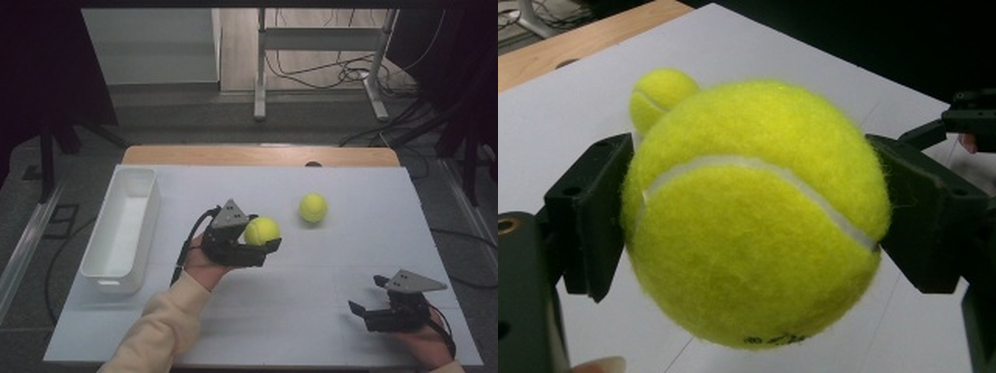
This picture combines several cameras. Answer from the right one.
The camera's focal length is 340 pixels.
How far back from the lens is the yellow tennis ball at x=757, y=210? A rough figure will do. Reply in plain English. The yellow tennis ball at x=757, y=210 lies at roughly 73 mm from the camera.
Looking at this photo, is pixel x=935, y=259 farther from the camera than pixel x=537, y=115? Yes or no? no
What is the depth value of pixel x=966, y=250? A rough figure will do. Reply in plain English. Judging by eye, pixel x=966, y=250 is 81 mm from the camera.
Guess how far pixel x=908, y=317 is from the lens. A rough figure will do. Reply in plain English. The distance from the camera to pixel x=908, y=317 is 239 mm.
distance from pixel x=951, y=191 to the yellow tennis ball at x=757, y=210? A rough figure will do. Reply in plain English. The segment joining pixel x=951, y=191 and the yellow tennis ball at x=757, y=210 has a length of 45 mm.
How much is the distance from pixel x=653, y=28 to pixel x=537, y=115? A rough figure will do. Reply in plain English. Taking depth into account, pixel x=653, y=28 and pixel x=537, y=115 are 222 mm apart.
Farther one, pixel x=951, y=191 or pixel x=653, y=28? Reply in plain English. Of pixel x=951, y=191 and pixel x=653, y=28, the one sitting further away is pixel x=653, y=28.
